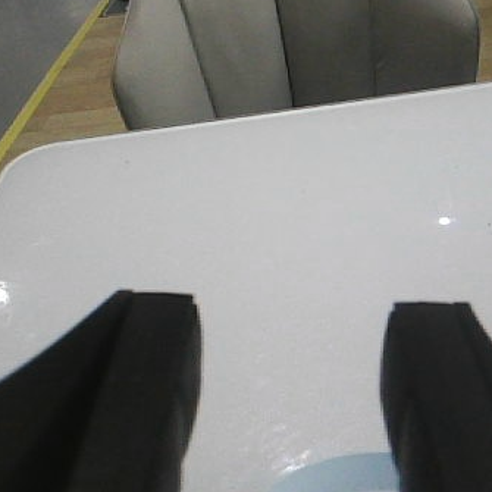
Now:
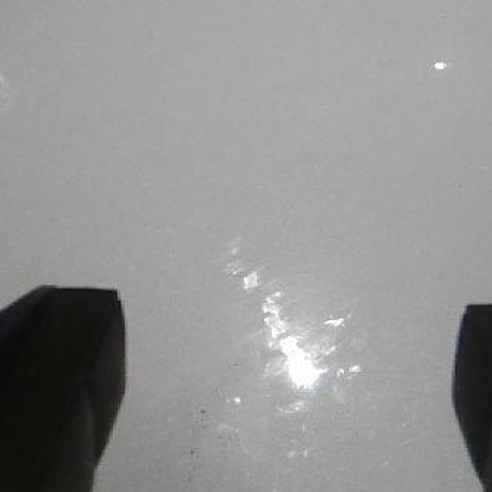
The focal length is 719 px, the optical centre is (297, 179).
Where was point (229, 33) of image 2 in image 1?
[218, 227]
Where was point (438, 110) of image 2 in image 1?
[421, 280]
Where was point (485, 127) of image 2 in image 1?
[467, 291]
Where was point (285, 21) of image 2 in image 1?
[270, 210]
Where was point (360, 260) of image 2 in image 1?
[360, 442]
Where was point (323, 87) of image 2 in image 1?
[310, 269]
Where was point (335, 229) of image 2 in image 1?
[333, 412]
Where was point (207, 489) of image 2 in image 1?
out of view
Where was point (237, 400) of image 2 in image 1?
out of view
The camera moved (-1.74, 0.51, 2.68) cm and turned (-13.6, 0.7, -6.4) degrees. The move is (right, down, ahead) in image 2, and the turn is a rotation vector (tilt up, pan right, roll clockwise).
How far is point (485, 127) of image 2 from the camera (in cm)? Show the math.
Match in image 1: (467, 291)
Lens distortion: small
Without the rotation = (467, 291) rotated by (13.6, -0.7, 6.4) degrees = (452, 137)
Disparity in x = 452 - 485 = -33 px
Pixels from centre = 452 - 297 = 155 px
Depth = (focal length * move right - pixels from centre * move ahead) / disparity = (719 * (-1.74) - 155 * 2.68) / (-33) = (-1251.06 - 415.4) / (-33) = -1666.46 / (-33) = 50.5 cm
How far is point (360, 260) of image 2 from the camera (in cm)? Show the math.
Match in image 1: (360, 442)
Lens distortion: small
Without the rotation = (360, 442) rotated by (13.6, -0.7, 6.4) degrees = (329, 266)
Disparity in x = 329 - 360 = -31 px
Pixels from centre = 329 - 297 = 32 px
Depth = (focal length * move right - pixels from centre * move ahead) / disparity = (719 * (-1.74) - 32 * 2.68) / (-31) = (-1251.06 - 85.76) / (-31) = -1336.82 / (-31) = 43.1 cm
